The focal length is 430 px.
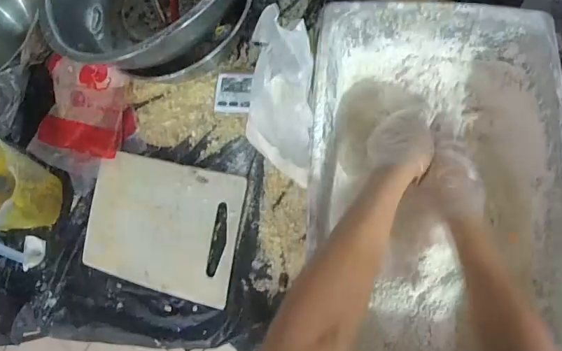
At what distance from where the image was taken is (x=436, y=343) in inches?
21.16

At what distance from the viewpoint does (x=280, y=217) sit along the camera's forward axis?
2.168ft

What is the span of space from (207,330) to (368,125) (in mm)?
415

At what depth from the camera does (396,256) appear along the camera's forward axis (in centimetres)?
57.0

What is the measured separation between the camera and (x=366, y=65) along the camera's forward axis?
2.136 ft

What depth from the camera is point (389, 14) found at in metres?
0.554

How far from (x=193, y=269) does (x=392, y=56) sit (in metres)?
0.461

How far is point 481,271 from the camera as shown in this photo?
419 mm

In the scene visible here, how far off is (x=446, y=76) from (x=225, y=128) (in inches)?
14.42

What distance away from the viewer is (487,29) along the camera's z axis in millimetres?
536

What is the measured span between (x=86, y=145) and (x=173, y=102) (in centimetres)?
18.6

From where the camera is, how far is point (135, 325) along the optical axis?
69.1 centimetres

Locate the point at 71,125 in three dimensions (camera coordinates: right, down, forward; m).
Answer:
(-0.402, -0.087, 0.738)

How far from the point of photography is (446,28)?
56.0 centimetres

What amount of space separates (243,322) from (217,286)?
7.0 centimetres

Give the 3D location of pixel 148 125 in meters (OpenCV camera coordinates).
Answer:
(-0.243, -0.086, 0.752)

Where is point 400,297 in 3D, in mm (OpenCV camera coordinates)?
(160, 170, 563)
